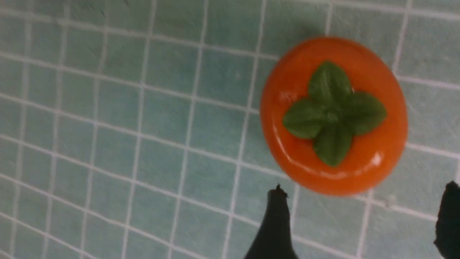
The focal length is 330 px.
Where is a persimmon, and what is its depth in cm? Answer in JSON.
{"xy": [355, 172], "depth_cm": 18.2}
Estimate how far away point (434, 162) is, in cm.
21.5
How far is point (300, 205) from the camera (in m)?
0.25
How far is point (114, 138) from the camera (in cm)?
31.1
